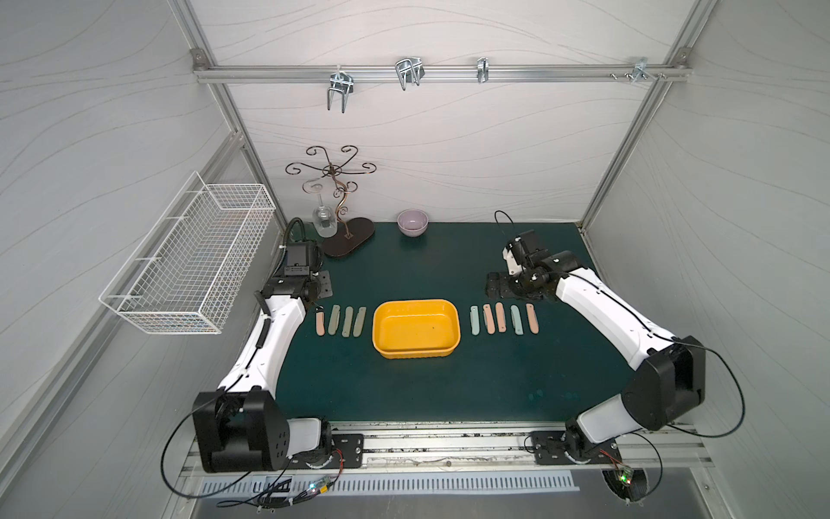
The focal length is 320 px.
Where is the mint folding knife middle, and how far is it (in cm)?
(517, 324), 96.5 cm
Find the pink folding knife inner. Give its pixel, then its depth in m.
(490, 320), 0.969 m
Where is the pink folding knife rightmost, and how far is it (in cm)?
(501, 320), 97.3 cm
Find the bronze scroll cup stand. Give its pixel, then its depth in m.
(353, 235), 1.181 m
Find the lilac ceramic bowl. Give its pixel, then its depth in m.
(412, 222), 1.205 m
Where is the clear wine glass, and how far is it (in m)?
(326, 223), 0.946 m
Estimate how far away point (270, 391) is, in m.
0.413
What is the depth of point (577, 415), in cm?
66.8
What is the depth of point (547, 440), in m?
0.758
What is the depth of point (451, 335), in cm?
93.7
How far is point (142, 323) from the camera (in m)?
0.581
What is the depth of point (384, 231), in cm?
120.9
